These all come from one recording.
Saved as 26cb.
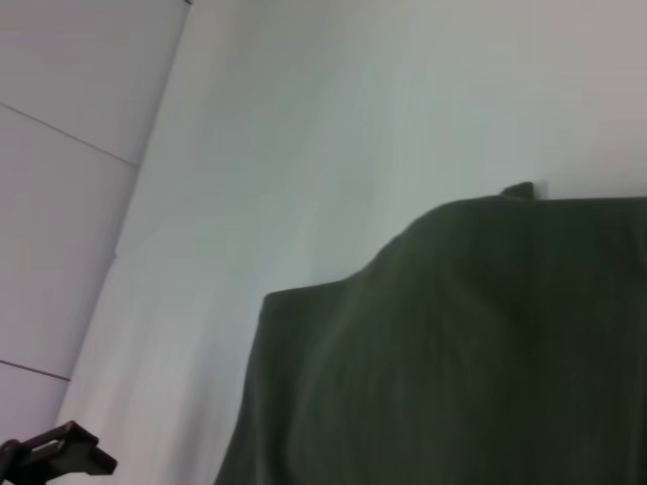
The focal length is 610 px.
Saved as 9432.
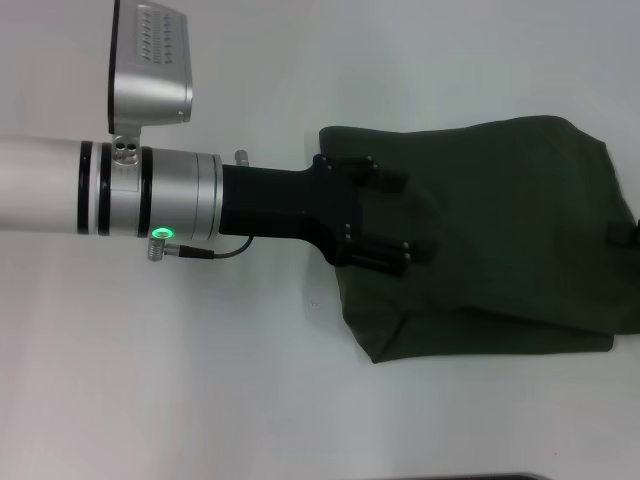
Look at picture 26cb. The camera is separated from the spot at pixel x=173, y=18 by 1230 millimetres.
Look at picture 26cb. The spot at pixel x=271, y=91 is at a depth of 668 millimetres.
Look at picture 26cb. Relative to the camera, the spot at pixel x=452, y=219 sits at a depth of 265 millimetres.
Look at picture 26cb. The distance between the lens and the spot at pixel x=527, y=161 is 308 millimetres.
